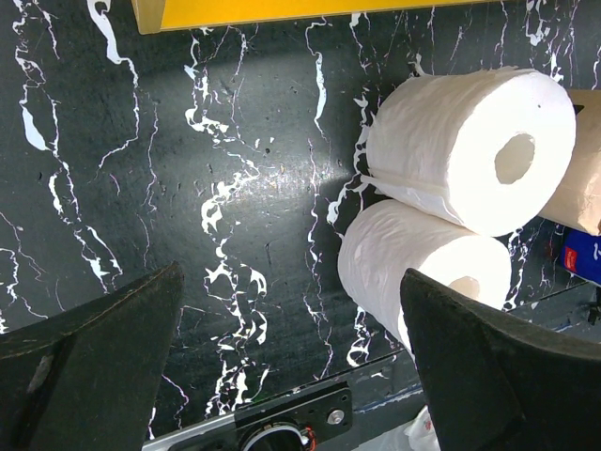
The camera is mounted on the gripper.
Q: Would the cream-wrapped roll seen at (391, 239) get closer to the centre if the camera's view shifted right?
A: Yes
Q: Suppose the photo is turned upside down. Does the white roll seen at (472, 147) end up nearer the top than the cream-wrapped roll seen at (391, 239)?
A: No
